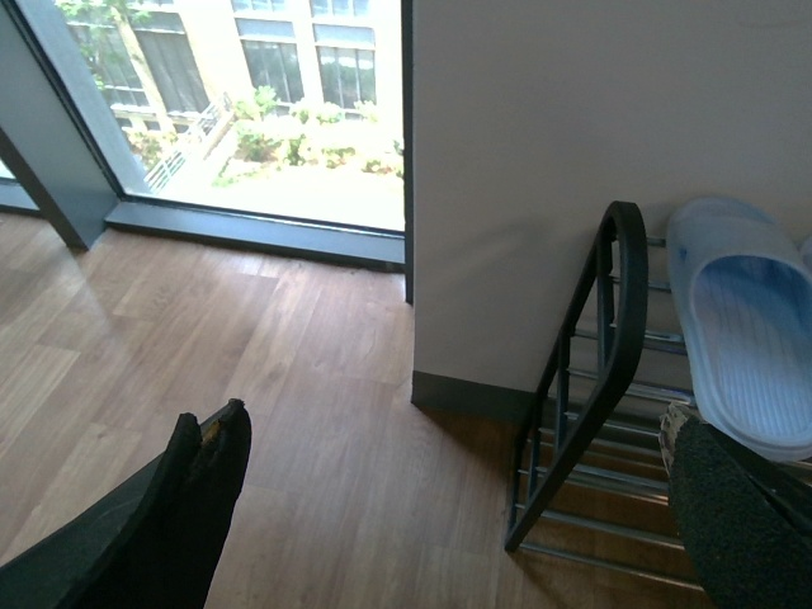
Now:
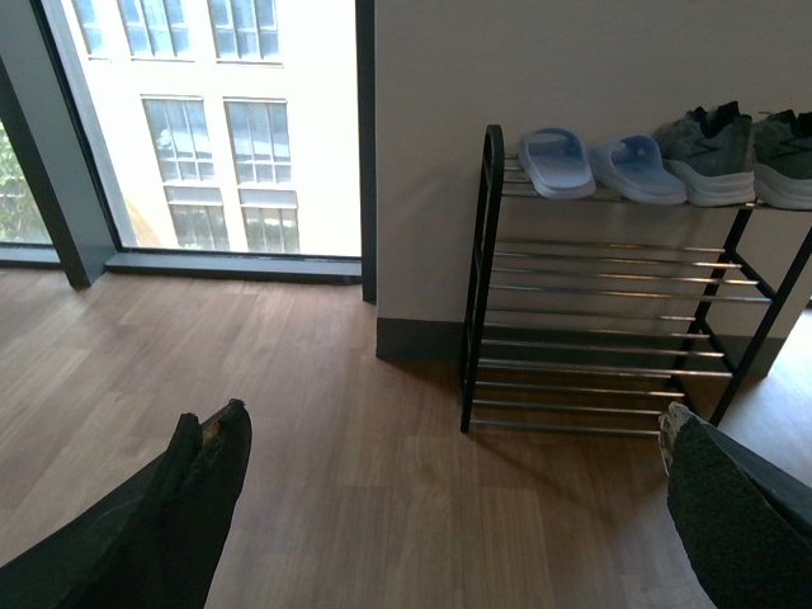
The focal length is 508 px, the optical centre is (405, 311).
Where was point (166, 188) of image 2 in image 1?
[237, 20]
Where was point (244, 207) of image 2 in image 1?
[318, 45]
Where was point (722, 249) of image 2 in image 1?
out of view
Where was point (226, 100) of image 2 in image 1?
out of view
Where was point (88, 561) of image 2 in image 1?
on the gripper
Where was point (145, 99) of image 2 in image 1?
out of view
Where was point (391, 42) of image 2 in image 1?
out of view
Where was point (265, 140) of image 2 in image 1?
out of view
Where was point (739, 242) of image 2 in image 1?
out of view
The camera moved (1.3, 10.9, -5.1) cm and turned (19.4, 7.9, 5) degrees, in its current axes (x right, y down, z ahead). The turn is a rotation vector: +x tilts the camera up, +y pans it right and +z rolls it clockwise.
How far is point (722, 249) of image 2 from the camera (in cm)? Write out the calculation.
Match in image 1: out of view, so can't triangulate
Depth ≈ 96.7 cm
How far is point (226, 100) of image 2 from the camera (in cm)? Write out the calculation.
Match in image 1: out of view, so can't triangulate
Depth ≈ 134.5 cm
